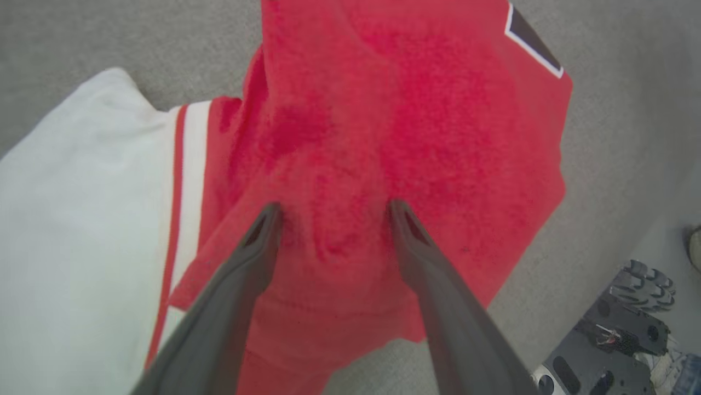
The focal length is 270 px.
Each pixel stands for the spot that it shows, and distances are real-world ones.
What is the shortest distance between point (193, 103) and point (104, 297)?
0.10m

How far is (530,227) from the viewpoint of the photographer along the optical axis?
147 millimetres

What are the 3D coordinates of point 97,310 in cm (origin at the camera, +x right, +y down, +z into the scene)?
(-11.1, 5.3, 11.4)

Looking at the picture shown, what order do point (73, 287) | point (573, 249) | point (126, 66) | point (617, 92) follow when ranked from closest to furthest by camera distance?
point (73, 287)
point (126, 66)
point (573, 249)
point (617, 92)

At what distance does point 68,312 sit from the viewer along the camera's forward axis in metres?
0.11

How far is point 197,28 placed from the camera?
15.2cm

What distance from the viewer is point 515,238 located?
0.15m

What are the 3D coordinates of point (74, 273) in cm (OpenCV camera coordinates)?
(-12.3, 3.8, 11.6)

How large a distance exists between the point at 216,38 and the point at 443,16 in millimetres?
126

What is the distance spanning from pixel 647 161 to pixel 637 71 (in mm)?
77

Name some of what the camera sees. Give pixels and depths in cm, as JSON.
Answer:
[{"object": "red cloth", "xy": [416, 120], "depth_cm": 13.7}]

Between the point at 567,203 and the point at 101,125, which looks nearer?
the point at 101,125

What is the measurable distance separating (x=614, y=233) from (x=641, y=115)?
0.338ft

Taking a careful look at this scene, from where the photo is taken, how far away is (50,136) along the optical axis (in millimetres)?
127

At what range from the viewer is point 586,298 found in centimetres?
17.1

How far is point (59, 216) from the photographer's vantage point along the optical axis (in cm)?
11.9

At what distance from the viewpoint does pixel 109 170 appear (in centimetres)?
12.7

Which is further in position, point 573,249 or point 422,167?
point 573,249
